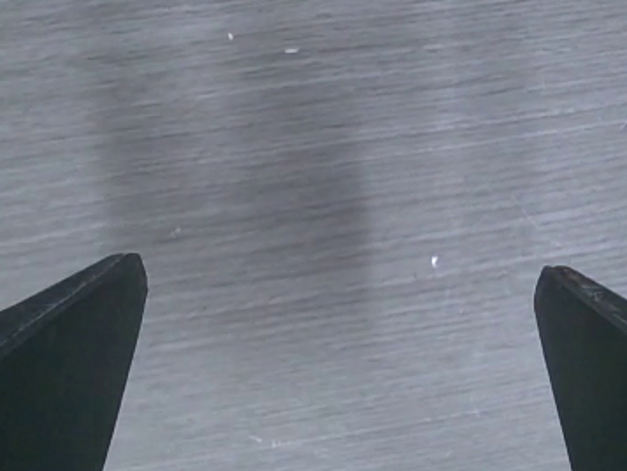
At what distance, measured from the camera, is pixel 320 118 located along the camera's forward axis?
0.243 meters

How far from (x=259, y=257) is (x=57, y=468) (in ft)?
0.462

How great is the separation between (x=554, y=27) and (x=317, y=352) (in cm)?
14.6

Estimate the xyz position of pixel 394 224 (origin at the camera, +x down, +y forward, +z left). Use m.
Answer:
(-0.004, 0.248, -0.029)

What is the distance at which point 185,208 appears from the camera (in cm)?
24.6

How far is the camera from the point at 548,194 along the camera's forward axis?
24.8 cm

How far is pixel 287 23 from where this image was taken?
23.9 centimetres

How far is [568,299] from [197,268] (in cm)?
14.9

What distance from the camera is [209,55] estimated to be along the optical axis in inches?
9.43

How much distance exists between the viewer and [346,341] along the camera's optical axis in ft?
0.828

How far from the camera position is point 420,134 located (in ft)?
0.802

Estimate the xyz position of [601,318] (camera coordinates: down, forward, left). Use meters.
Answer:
(0.014, 0.111, -0.047)

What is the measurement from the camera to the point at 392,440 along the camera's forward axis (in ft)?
0.843

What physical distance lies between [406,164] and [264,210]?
0.175ft

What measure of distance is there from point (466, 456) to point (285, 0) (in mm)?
179

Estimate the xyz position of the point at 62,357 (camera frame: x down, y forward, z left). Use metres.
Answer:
(0.019, 0.113, 0.040)

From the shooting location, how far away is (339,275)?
25.0cm

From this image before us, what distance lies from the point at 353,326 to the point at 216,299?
50mm
